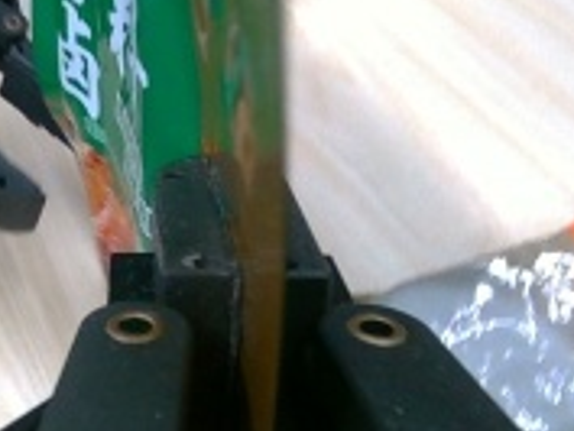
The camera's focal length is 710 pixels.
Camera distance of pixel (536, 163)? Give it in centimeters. Approximately 29.1 centimeters
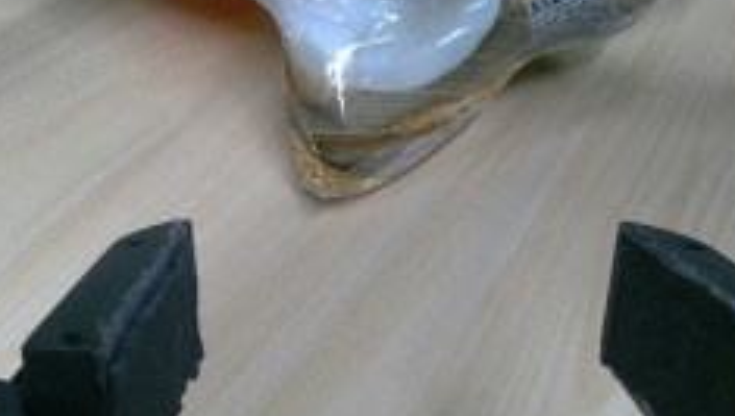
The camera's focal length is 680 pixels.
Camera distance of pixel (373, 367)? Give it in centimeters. Approximately 17.8 centimeters
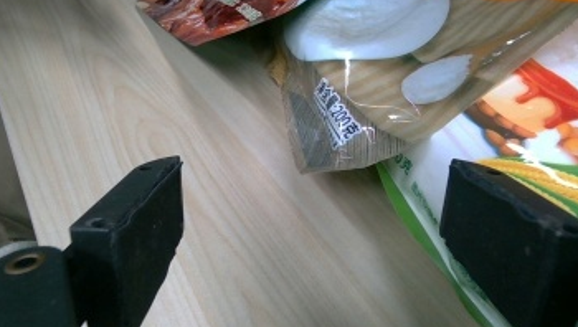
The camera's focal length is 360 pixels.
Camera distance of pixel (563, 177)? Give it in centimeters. Approximately 10.0 centimeters
